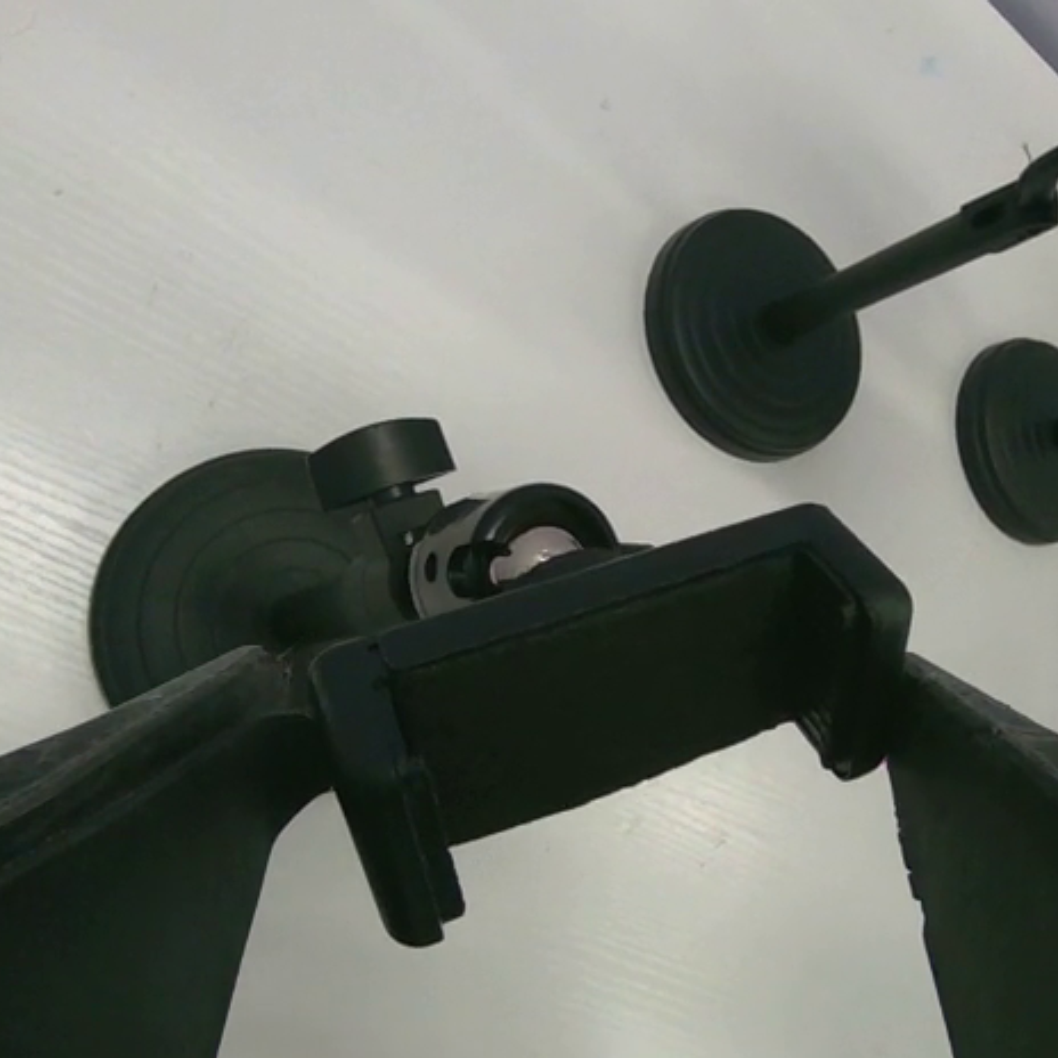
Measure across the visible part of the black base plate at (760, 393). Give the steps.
True size: about 10.8 cm
Edge pixels: (702, 217), (798, 451)
Size in pixels = sqrt((798 - 702)^2 + (451 - 217)^2) = 253 px
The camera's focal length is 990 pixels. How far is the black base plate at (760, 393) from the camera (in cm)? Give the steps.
Distance from the camera = focal length * true size / size in pixels = 990 * 10.8 / 253 = 42.3 cm
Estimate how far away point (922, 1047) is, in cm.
44.7
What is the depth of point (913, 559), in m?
0.482
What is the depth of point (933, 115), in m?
0.531
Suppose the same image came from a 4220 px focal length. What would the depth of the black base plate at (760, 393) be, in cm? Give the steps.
Distance from the camera = focal length * true size / size in pixels = 4220 * 10.8 / 253 = 180.1 cm
